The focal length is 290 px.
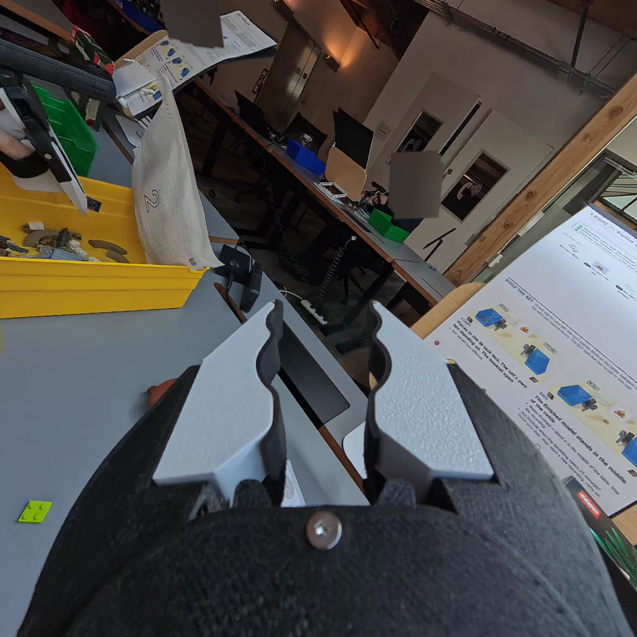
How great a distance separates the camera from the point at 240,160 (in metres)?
4.033

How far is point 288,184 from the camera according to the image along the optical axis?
2.260 m

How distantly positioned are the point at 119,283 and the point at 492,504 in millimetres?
477

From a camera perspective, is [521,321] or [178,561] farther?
[521,321]

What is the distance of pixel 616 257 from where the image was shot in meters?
0.384

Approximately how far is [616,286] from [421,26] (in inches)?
225.03

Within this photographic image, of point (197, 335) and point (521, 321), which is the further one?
point (197, 335)

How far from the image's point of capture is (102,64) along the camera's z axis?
0.754 meters

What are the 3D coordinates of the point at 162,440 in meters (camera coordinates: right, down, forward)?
(-0.037, 0.029, 0.070)

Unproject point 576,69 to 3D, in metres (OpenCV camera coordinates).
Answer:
(2.707, -2.599, 3.033)

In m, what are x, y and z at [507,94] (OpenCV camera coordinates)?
(2.398, -2.813, 3.679)

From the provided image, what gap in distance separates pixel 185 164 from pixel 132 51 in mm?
879

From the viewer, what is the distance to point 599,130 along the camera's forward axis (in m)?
1.903

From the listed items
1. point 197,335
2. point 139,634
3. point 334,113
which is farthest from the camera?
point 334,113

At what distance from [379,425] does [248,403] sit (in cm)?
3.5

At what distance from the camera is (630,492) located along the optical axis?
1.003 ft

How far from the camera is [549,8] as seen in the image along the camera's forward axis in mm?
3310

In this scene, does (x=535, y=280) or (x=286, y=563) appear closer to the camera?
(x=286, y=563)

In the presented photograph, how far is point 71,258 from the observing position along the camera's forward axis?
460 millimetres

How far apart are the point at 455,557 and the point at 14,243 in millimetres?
624

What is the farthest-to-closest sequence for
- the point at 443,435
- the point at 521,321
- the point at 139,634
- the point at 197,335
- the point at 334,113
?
the point at 334,113 → the point at 197,335 → the point at 521,321 → the point at 443,435 → the point at 139,634

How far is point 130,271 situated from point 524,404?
545 mm

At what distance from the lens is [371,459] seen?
75 millimetres
